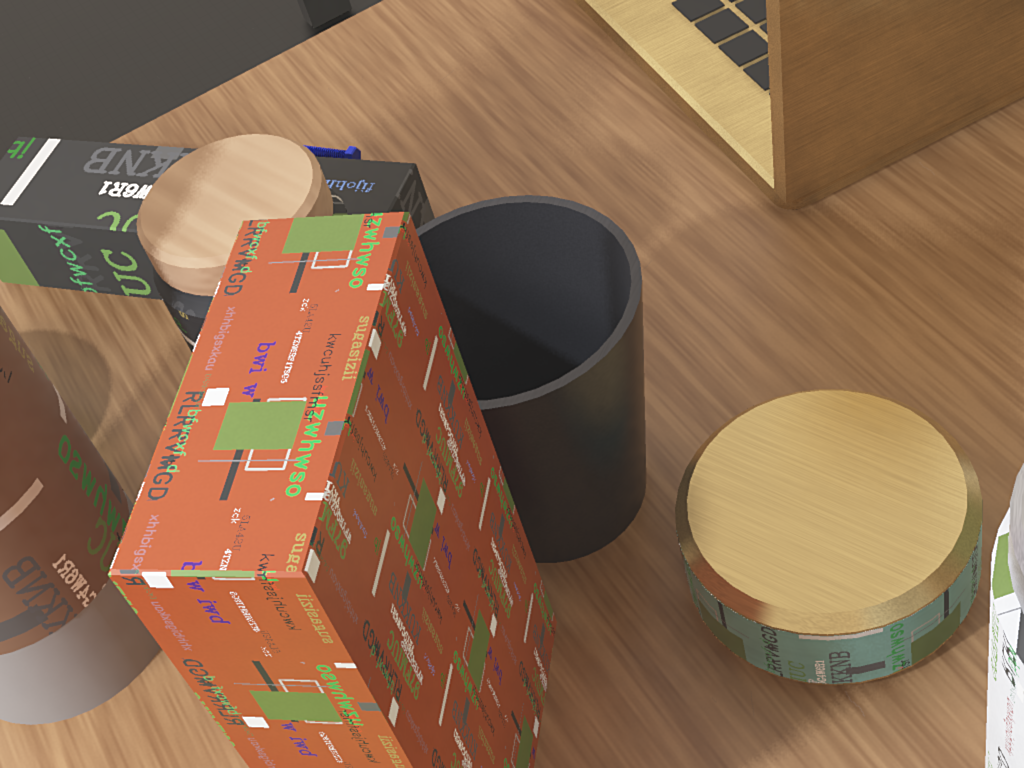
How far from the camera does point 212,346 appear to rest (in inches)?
12.61

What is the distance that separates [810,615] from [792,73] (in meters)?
0.187

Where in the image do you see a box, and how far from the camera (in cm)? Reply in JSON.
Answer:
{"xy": [339, 518], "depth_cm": 29.3}

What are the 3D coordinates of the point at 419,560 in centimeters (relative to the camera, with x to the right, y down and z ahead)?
(-2.0, 3.9, 33.8)

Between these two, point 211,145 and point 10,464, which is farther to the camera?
point 211,145

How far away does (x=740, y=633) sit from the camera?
1.388 ft

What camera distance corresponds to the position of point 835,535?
0.419 m

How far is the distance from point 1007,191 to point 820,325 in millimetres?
88

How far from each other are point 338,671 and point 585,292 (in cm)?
19.2

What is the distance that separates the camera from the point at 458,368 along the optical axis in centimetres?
36.9

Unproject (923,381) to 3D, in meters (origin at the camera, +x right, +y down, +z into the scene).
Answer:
(0.132, -0.001, 0.491)

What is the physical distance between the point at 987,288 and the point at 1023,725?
0.814ft

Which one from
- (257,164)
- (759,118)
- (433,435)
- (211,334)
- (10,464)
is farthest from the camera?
(759,118)

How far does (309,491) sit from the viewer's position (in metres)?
0.288

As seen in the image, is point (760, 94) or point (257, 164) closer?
point (257, 164)

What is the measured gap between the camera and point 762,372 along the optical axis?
0.508 metres

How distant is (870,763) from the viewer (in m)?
0.411

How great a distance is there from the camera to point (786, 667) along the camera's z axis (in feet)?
1.387
